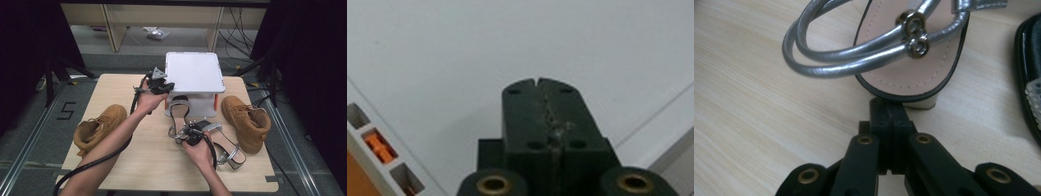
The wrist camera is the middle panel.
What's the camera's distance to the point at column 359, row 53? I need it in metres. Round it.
0.13 m.
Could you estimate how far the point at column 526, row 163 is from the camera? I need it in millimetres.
76 mm.
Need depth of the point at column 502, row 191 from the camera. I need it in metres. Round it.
0.07 m.
